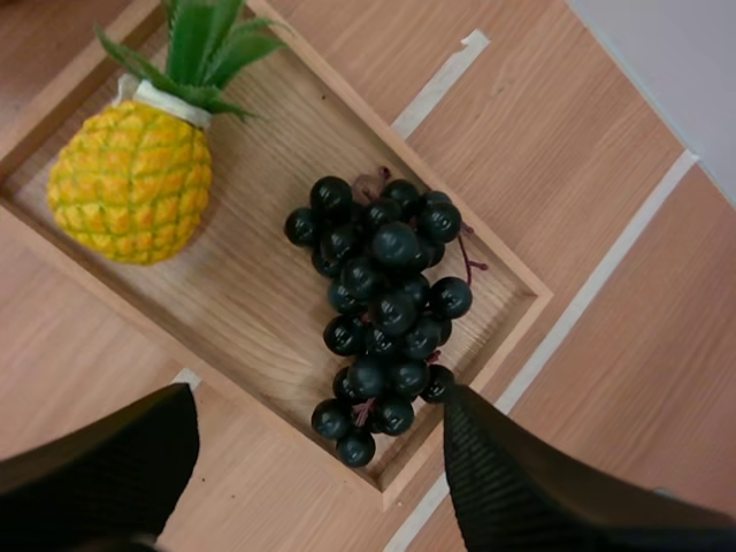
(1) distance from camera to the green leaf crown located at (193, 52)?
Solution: 17.4 cm.
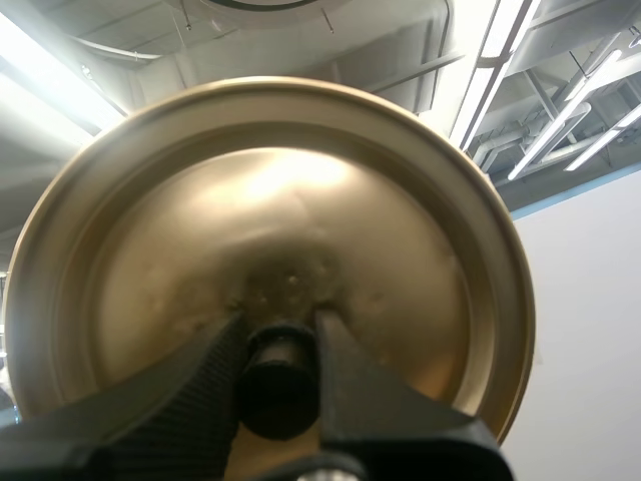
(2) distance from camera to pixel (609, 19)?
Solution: 239.1 cm.
